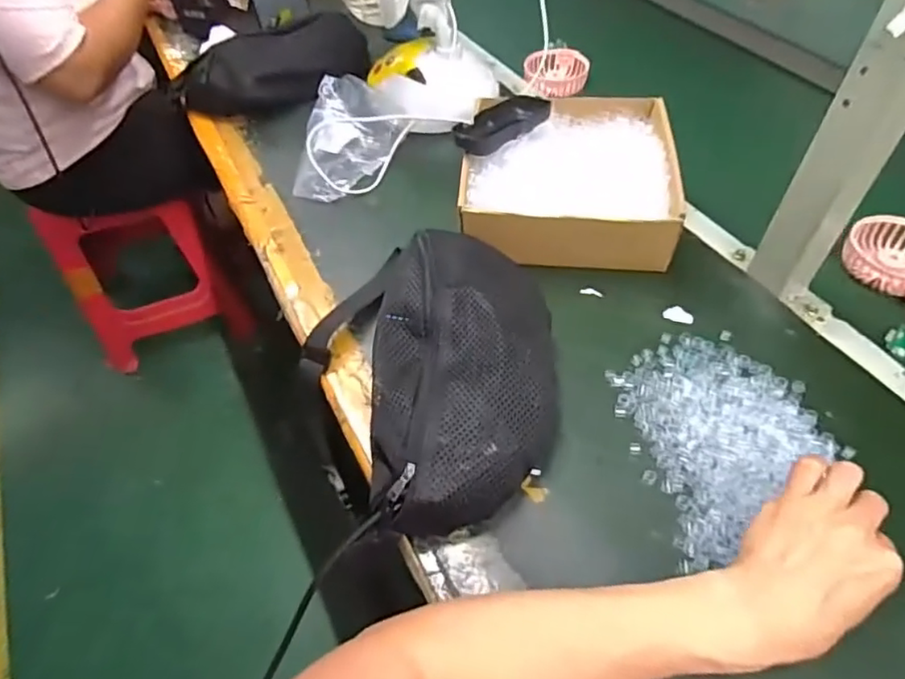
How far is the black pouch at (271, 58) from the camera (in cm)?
83.1
